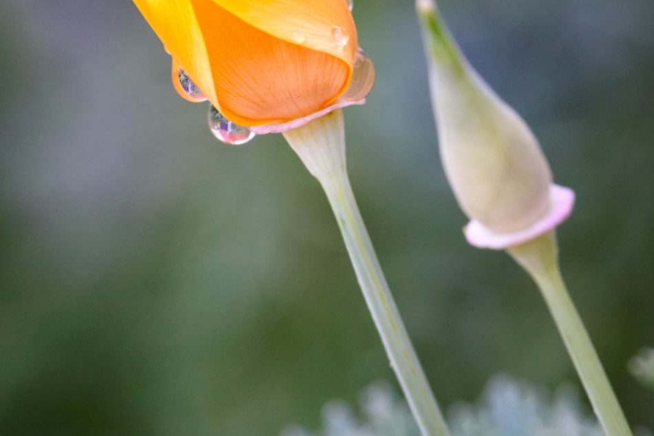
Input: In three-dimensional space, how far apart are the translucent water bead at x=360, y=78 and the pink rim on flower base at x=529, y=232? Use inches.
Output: It's about 0.9 in.
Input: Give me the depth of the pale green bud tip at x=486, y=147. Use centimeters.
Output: About 10.0 cm.
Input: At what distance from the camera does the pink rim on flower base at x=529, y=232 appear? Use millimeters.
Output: About 107 mm.
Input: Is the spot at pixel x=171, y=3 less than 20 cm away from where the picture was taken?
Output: yes
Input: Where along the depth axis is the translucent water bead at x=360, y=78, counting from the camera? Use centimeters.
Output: Approximately 11.8 cm.
